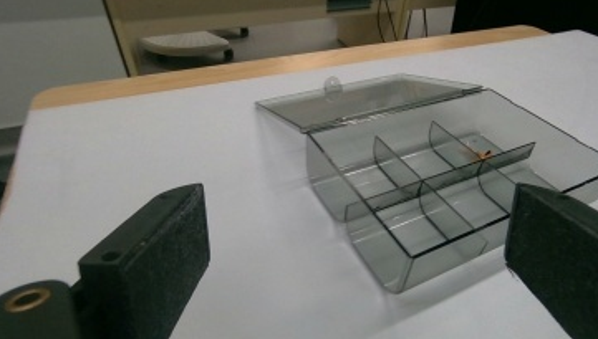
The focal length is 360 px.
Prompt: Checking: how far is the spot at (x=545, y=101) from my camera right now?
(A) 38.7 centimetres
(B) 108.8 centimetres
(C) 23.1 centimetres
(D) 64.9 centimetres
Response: A

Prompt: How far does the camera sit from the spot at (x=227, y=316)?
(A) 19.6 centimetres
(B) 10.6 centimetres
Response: A

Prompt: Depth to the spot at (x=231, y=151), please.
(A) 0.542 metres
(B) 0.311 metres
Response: B

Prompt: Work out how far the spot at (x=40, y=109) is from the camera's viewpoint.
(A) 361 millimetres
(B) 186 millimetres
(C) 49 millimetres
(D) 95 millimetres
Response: A

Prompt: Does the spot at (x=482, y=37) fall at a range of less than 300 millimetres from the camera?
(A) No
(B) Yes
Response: A

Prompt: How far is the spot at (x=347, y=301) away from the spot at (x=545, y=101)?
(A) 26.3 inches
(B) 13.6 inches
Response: B

